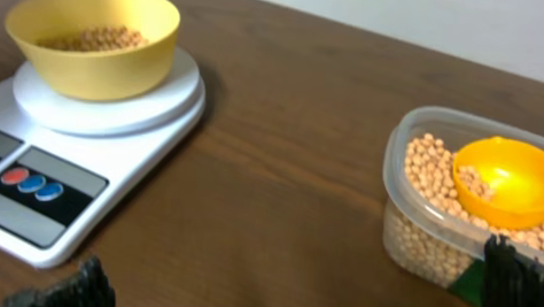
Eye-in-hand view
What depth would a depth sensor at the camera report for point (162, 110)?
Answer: about 11.2 inches
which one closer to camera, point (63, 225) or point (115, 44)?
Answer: point (63, 225)
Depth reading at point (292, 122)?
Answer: about 13.9 inches
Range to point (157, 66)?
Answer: about 11.1 inches
